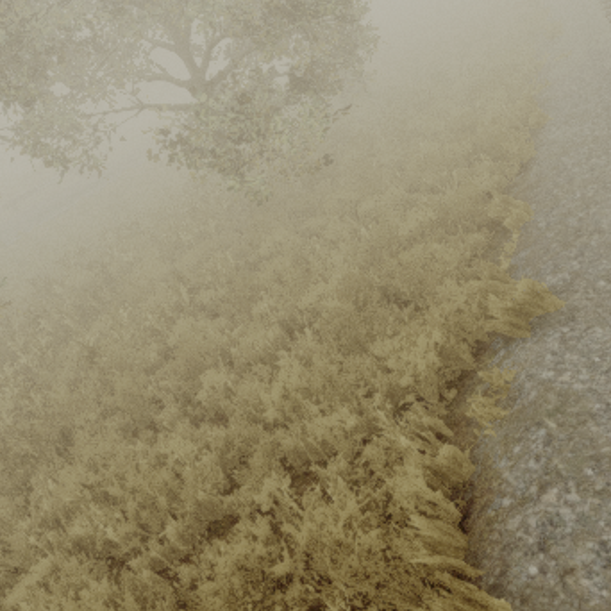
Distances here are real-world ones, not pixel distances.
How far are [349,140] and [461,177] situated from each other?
635cm

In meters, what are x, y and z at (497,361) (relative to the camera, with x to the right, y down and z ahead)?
(1.64, 0.45, 4.86)

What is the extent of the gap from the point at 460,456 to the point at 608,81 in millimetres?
7769

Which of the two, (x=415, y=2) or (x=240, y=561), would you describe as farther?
(x=415, y=2)

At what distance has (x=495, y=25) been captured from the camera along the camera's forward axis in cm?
1978

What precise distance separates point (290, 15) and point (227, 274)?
4.83 meters

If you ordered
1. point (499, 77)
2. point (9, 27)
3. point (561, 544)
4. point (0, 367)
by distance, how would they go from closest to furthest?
point (561, 544) → point (0, 367) → point (9, 27) → point (499, 77)

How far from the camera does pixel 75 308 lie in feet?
34.9

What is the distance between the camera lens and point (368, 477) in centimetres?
451

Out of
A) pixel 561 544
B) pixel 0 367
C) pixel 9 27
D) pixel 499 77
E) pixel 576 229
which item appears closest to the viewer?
pixel 561 544

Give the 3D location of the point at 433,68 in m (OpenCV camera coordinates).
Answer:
(4.17, -7.73, 17.72)

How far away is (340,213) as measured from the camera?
29.8 ft

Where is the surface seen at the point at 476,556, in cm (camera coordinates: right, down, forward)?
(102, 146, 351)

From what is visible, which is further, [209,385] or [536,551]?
[209,385]

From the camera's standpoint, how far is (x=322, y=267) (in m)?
8.00

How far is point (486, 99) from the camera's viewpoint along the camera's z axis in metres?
12.6

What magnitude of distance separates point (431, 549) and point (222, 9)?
9.57 metres

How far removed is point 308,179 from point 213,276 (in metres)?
4.13

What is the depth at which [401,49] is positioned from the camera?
25174mm

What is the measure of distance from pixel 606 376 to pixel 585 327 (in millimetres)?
581

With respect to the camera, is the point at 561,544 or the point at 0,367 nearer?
the point at 561,544

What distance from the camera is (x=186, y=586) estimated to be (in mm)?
4711

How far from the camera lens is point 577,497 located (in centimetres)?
326
